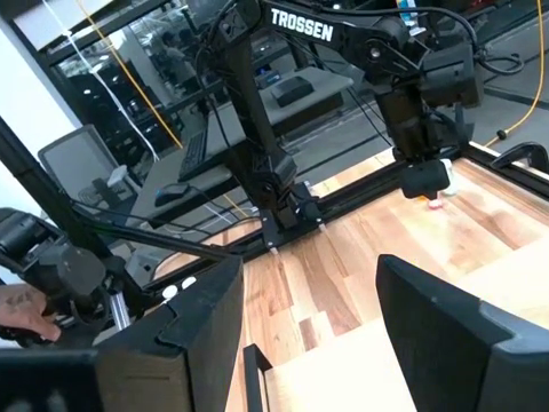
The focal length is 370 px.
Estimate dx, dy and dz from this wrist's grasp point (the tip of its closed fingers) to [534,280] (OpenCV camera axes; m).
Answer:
(0.182, 0.038, 0.162)

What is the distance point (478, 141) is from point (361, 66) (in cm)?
221.6

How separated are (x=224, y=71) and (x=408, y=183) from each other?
1.096 feet

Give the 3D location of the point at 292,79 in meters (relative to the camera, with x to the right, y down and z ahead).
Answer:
(0.058, -0.408, 1.193)

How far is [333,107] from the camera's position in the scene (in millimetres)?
1049

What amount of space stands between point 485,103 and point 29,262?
3079 millimetres

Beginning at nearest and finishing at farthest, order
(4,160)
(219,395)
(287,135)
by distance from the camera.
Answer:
(219,395) < (4,160) < (287,135)

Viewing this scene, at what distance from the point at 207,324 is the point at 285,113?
1.022 meters

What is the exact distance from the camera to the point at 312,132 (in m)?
3.643

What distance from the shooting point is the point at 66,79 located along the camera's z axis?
129.59 inches

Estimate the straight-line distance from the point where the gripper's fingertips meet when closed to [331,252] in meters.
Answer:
0.561

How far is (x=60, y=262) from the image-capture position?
49.8 cm

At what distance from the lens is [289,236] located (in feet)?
2.418

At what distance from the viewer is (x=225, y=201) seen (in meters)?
1.050

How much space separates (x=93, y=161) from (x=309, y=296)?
2.524 m

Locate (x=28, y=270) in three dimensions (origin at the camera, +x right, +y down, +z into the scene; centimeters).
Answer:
(-32.2, 8.4, 48.6)

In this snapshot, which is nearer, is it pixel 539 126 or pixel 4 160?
pixel 4 160

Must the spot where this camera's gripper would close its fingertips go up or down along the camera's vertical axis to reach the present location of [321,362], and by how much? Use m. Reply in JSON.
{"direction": "down", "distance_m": 0.108}

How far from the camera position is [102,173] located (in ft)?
8.815

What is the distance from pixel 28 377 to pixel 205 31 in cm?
60.5

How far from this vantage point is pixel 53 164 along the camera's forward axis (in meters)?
2.609

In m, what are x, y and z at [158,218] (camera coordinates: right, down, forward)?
(-0.334, 0.034, 1.073)

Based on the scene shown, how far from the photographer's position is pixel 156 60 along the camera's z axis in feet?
11.313

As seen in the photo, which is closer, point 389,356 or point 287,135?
point 389,356

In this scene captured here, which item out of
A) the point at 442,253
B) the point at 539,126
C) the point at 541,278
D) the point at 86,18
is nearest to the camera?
the point at 541,278

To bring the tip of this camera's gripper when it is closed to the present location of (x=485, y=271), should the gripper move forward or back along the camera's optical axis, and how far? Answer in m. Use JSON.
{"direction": "forward", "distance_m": 0.189}

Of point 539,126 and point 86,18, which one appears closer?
point 539,126
